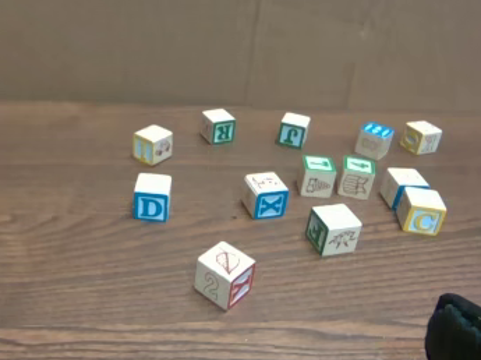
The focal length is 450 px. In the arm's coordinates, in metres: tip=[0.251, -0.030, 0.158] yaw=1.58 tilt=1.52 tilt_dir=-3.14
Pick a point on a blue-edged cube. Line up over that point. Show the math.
Blue-edged cube: pixel (152, 184)
Spot straight below the gripper: below the picture
Error right in the picture ~ -0.018 m
Error up in the picture ~ 0.267 m
Picture right, in the arm's axes = (cos(yaw), sin(yaw)) = (cos(1.58), sin(1.58)) = (-0.009, 1.000)
Picture up, in the arm's axes = (-sin(yaw), cos(yaw)) = (-1.000, -0.009)
Move = error right * picture right + error up * picture up = -0.018 * (-0.009, 1.000) + 0.267 * (-1.000, -0.009) = (-0.267, -0.020) m
New position = tip + move = (0.251, -0.030) + (-0.267, -0.020) = (-0.016, -0.050) m
Distance to move = sqrt((-0.267)**2 + (-0.020)**2) = 0.268 m
Lined up to begin with (within 0.02 m)? 0.268 >= 0.02, so no
